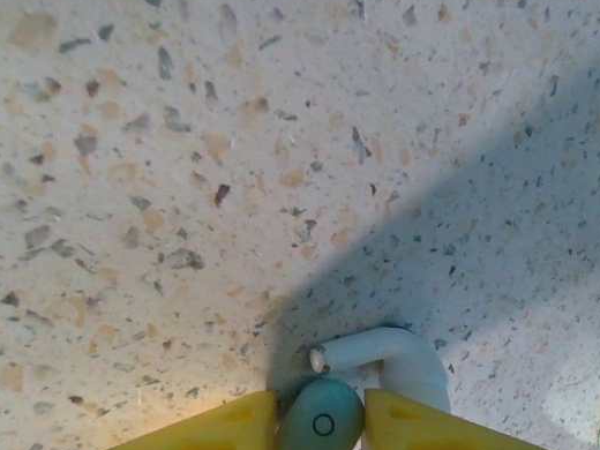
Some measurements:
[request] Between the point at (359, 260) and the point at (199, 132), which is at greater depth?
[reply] the point at (359, 260)
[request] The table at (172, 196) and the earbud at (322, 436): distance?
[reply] 53 millimetres
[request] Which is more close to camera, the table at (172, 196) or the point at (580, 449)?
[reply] the table at (172, 196)
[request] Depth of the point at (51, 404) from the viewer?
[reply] 70 millimetres
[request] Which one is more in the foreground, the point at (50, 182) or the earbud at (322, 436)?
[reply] the point at (50, 182)
